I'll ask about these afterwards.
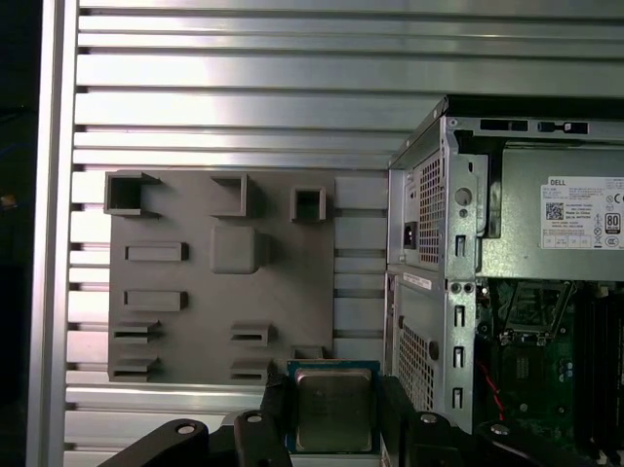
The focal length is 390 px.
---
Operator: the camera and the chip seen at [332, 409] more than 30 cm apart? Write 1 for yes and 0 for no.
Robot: 0
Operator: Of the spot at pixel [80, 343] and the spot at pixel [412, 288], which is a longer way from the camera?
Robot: the spot at pixel [80, 343]
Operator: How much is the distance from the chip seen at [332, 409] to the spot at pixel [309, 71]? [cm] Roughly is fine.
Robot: 34 cm
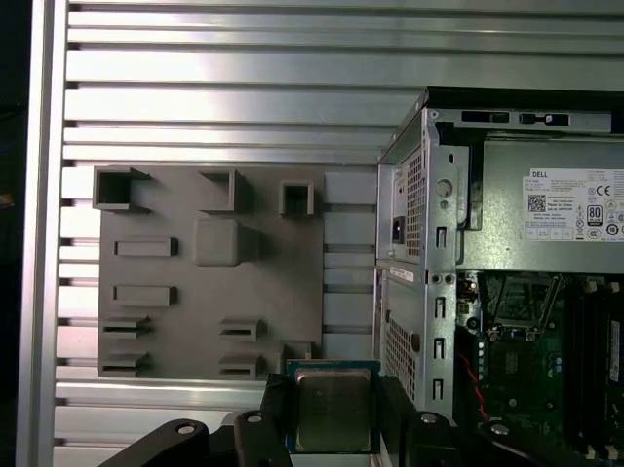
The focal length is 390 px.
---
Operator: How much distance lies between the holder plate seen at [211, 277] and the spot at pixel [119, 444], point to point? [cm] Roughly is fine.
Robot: 19 cm
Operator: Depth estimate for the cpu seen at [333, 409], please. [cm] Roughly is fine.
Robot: 15 cm
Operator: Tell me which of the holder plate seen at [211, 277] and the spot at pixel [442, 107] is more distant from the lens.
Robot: the holder plate seen at [211, 277]
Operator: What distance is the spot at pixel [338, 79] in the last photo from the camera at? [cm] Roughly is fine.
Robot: 39 cm
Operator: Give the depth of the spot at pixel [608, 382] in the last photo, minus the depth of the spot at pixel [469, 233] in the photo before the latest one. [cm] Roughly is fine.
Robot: 14 cm
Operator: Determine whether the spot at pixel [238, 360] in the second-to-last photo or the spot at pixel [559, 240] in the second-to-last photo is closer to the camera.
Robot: the spot at pixel [559, 240] in the second-to-last photo
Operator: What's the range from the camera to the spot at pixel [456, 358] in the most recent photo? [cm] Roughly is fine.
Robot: 22 cm
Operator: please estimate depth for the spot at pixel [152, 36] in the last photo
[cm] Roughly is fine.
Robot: 39 cm
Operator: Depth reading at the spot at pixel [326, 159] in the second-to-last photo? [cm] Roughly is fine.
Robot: 38 cm
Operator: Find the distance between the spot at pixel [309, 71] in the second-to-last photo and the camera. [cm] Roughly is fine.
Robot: 39 cm
